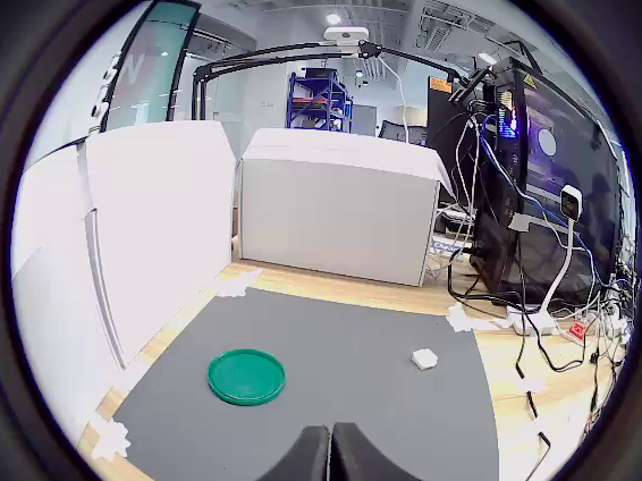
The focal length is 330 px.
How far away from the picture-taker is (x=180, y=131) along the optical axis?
1.218 ft

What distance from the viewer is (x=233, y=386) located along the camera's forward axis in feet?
0.947

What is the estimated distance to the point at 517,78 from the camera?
1.107ft

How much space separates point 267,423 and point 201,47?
3771 millimetres

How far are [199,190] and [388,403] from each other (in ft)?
1.247

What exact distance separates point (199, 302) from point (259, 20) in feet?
15.107

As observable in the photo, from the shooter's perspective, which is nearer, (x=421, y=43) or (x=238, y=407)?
(x=238, y=407)

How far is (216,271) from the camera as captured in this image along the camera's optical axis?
53.0 centimetres

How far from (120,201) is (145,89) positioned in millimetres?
2718

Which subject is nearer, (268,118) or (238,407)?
(238,407)

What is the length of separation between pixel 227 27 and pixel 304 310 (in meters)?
3.941

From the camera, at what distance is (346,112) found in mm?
4812

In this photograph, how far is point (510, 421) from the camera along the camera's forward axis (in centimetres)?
22.1

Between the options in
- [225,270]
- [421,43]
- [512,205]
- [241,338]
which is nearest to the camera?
[241,338]

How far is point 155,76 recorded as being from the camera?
2.123 metres

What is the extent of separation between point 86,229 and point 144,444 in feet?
0.698

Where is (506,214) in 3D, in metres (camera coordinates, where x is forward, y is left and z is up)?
(0.469, -0.324, 0.050)

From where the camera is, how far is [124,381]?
25.0 cm

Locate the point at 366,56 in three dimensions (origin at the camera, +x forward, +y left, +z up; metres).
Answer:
(0.468, -0.080, 0.337)

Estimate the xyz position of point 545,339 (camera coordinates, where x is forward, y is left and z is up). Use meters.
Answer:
(0.364, -0.374, -0.159)

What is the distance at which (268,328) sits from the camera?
40.3 cm

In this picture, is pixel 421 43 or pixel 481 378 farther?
pixel 421 43

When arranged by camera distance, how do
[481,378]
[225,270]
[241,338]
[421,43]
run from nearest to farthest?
[481,378], [241,338], [225,270], [421,43]
